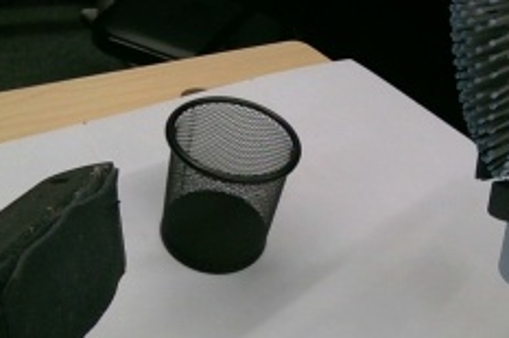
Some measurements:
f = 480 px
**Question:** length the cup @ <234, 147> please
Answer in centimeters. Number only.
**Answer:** 12.6

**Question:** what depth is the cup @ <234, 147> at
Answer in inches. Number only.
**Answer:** 14.6

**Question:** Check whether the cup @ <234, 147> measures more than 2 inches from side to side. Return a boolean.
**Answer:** True

